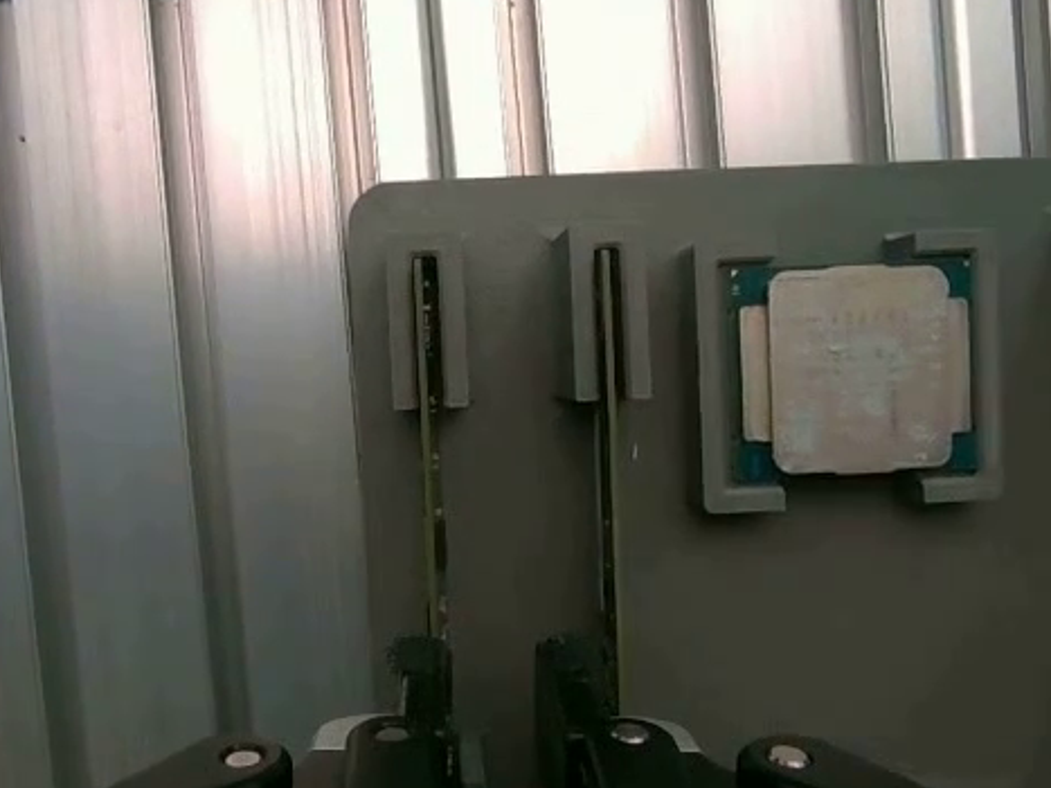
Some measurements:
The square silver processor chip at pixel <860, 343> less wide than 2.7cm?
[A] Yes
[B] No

B

